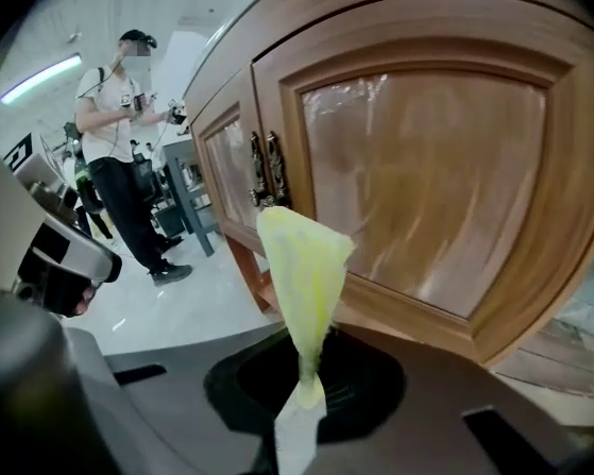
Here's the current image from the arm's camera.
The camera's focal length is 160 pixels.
distance from camera to the handles near 258,165?
A: 7 inches B: 3 inches
=> A
distance from camera to the spot at 276,98?
A: 5 inches B: 10 inches
=> A
distance from camera to the spot at 447,314?
A: 4 inches B: 6 inches
=> A
distance from camera to the spot at 254,142?
A: 10 inches B: 6 inches C: 4 inches D: 14 inches
=> B
distance from camera to the spot at 266,203?
A: 7 inches B: 5 inches
=> A
distance from camera to the spot at 209,264?
A: 19 inches B: 39 inches C: 9 inches D: 5 inches
=> B
